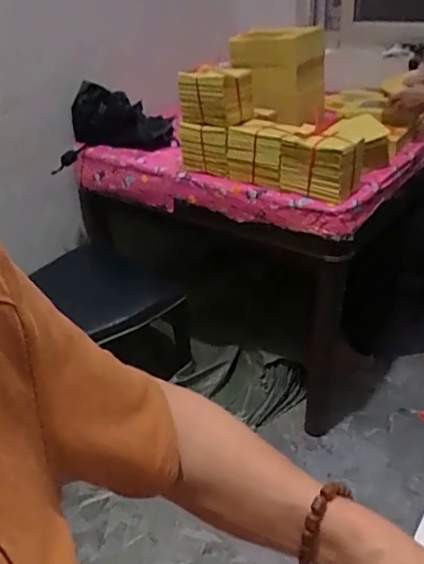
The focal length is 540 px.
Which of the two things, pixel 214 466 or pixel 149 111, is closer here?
pixel 214 466

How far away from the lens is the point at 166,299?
1.864 meters

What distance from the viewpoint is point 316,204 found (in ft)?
4.438

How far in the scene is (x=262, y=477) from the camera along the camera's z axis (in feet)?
1.099

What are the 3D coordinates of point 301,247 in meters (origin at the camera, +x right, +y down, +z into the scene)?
(0.237, -0.091, 1.432)

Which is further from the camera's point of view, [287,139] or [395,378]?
[395,378]

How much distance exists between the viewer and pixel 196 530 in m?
1.510

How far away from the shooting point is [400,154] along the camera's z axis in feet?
5.530

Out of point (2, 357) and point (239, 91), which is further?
point (239, 91)

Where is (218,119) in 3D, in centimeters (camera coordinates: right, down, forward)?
(1.8, -43.3, 143.8)

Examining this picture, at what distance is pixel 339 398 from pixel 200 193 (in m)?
1.059

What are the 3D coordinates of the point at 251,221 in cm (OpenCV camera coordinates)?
(10.8, -16.8, 148.4)

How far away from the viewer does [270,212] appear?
1.418 metres

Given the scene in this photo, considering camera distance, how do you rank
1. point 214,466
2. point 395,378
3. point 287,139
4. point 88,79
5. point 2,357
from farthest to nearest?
point 395,378, point 88,79, point 287,139, point 214,466, point 2,357

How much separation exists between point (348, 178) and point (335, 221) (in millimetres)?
114

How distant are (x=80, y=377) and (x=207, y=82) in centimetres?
127.3

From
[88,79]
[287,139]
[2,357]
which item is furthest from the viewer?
[88,79]

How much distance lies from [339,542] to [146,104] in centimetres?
160.1

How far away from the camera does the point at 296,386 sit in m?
1.919

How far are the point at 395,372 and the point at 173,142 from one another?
1.173 metres

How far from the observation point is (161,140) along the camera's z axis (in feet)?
5.722

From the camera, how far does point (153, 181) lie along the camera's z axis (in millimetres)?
1640

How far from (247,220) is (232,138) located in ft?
0.735
